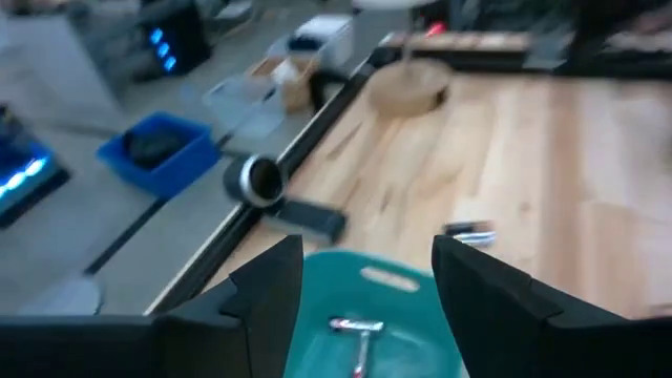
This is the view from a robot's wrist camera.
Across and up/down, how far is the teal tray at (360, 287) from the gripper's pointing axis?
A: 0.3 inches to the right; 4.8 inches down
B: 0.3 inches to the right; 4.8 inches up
A: 0.3 inches to the right; 4.8 inches down
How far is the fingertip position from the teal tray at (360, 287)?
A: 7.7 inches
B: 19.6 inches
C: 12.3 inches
A: 7.7 inches
